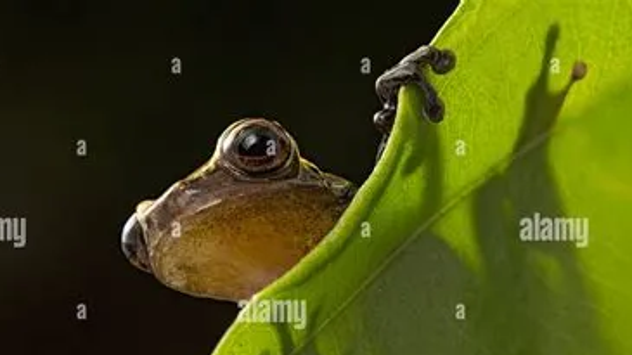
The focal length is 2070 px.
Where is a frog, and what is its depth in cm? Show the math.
Location: (260, 198)
Opposite edges: (153, 274), (454, 63)
Apparent size = √((454 − 153)² + (274 − 63)²) = 368 px
Physical size ≈ 2.3 cm
Distance from the camera = focal length × physical size / apparent size = 2070 × 2.3 / 368 = 12.9 cm
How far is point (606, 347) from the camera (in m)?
0.09
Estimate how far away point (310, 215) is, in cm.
13.1
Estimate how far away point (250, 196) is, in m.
0.13
